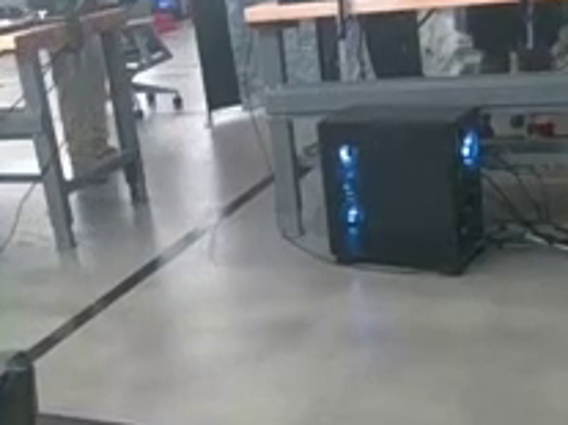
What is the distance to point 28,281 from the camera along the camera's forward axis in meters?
2.902

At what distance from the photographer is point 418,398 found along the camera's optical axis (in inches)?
80.79

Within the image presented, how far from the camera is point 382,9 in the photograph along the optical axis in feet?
8.391

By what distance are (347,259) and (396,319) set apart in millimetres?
498

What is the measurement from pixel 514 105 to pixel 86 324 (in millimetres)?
1466

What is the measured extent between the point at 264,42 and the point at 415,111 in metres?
0.529

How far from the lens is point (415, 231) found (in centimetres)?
278.0

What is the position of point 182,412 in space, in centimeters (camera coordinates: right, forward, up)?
(-23.9, 208.0, -47.1)

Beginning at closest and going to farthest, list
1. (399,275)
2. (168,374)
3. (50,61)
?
(168,374) → (399,275) → (50,61)

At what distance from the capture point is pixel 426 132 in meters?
2.668

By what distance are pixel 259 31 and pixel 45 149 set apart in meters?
0.865

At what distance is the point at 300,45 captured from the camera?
303.3 cm

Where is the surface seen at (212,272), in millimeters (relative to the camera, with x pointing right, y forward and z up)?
(-231, 2897, -198)

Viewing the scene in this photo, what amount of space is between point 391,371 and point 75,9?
1685mm

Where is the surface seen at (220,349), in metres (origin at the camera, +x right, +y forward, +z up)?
(-0.168, 2.360, -0.365)

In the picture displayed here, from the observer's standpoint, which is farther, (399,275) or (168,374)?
(399,275)

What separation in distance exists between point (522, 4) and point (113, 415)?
153.7cm

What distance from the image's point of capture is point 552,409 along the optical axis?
1.957 m

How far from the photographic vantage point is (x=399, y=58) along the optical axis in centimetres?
302.2

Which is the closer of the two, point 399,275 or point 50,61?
point 399,275

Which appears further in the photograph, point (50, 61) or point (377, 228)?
point (50, 61)

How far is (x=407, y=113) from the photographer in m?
2.750

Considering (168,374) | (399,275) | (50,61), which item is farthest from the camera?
(50,61)
